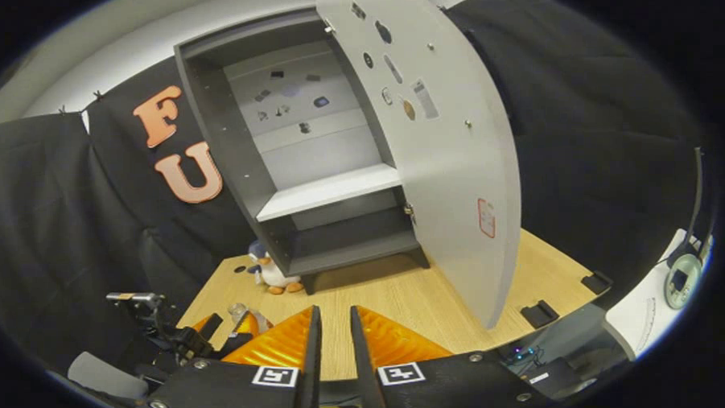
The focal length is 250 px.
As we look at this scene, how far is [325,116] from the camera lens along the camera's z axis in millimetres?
843

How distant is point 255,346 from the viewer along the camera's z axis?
0.272 ft

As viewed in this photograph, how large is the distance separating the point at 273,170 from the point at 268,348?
0.851 meters

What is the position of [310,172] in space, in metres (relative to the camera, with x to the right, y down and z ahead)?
(-0.194, -0.136, 0.903)

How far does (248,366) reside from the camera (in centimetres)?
6.0

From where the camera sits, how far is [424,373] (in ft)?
0.201

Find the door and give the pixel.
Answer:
(447,158)

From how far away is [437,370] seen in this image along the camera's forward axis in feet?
0.204

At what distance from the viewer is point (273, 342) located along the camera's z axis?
8.9 cm

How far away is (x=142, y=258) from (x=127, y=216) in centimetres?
25.6

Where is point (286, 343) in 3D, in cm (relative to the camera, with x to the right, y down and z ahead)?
(-3.3, 7.2, 9.0)

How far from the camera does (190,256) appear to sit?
0.934 meters

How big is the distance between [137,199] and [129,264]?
0.387m

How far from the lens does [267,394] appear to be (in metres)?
0.046
